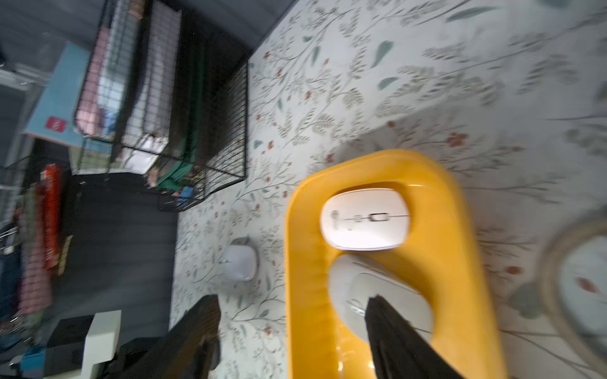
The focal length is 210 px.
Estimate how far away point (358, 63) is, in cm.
27.6
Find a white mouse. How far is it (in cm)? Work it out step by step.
Position in the image: (363, 216)
Edge pixels: (320, 223), (409, 216)
Size in the image = √((409 − 320)² + (223 − 216)²) = 89 px
True size ≈ 9.0 cm
Distance from the camera = focal length × true size / size in the image = 210 × 9.0 / 89 = 21.2 cm
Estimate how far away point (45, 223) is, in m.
0.438
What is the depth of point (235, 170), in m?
0.475
